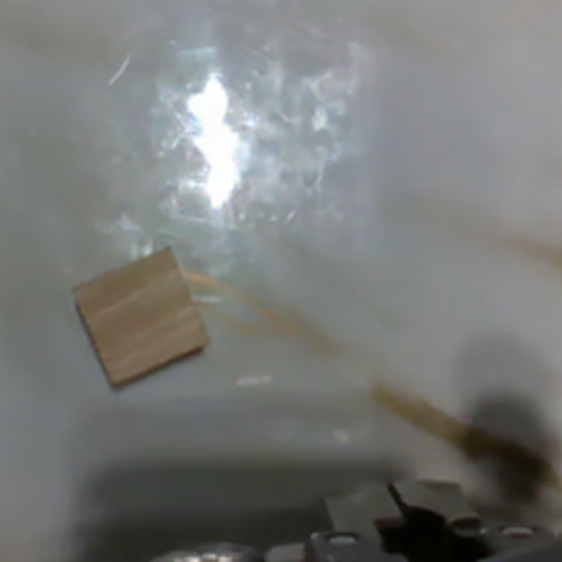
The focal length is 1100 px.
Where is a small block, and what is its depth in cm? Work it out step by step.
Position in the image: (138, 304)
Opposite edges: (90, 339), (188, 296)
Apparent size = sqrt((188 - 90)^2 + (339 - 296)^2) = 107 px
Real size: about 3.3 cm
Distance from the camera = focal length * real size / apparent size = 1100 * 3.3 / 107 = 33.9 cm
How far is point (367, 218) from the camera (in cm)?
33.8
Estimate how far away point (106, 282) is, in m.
0.335
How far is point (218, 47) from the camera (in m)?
0.338
